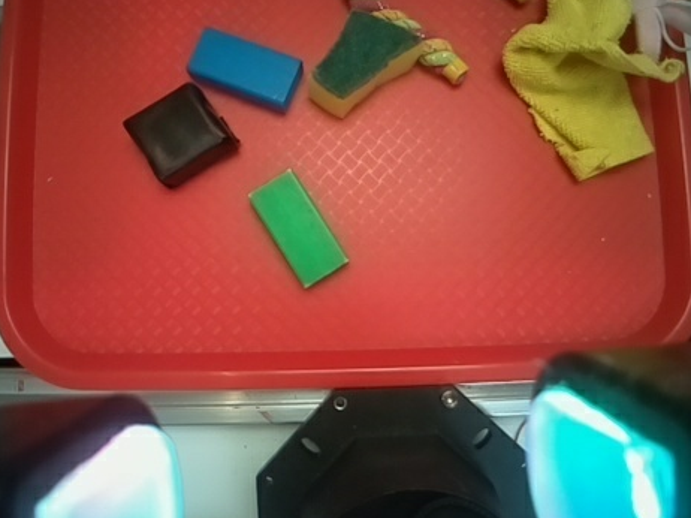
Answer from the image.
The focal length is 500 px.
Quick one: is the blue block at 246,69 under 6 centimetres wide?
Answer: yep
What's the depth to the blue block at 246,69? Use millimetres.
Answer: 276 millimetres, roughly.
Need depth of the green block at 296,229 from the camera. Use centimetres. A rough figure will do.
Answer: Maybe 27 centimetres.
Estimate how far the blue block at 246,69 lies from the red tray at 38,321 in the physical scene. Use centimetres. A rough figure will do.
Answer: 19 centimetres or so.
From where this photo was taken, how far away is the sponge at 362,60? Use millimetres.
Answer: Somewhere near 262 millimetres.
